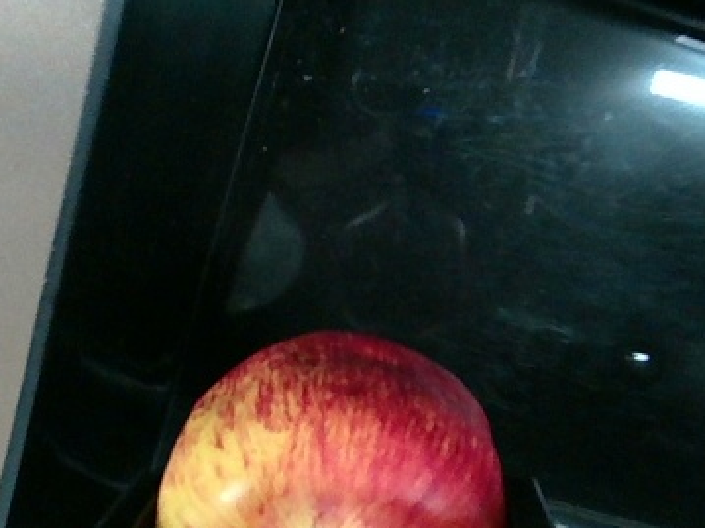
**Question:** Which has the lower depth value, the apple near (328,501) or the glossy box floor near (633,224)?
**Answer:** The apple

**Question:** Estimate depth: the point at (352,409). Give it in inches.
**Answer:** 5.4 inches

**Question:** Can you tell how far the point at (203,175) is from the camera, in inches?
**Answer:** 9.2 inches

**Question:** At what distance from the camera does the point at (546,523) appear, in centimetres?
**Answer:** 13.8 centimetres

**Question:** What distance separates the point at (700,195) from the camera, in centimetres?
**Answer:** 23.7 centimetres

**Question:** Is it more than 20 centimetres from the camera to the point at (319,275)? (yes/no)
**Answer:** Yes

